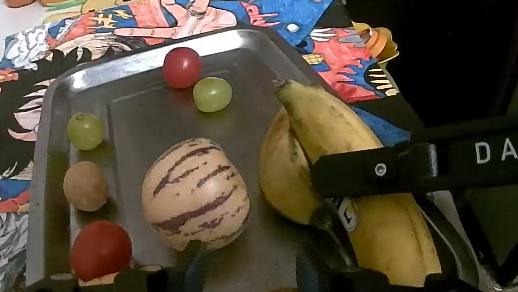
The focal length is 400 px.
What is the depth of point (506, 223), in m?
0.814
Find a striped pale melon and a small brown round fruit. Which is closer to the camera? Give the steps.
Striped pale melon: pixel (193, 194), depth ≈ 16.7 cm
Small brown round fruit: pixel (85, 186), depth ≈ 20.7 cm
Comparison: 16.7 < 20.7
Closer: striped pale melon
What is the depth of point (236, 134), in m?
0.261
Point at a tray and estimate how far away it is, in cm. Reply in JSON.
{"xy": [145, 115], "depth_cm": 28.4}
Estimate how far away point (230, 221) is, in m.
0.173
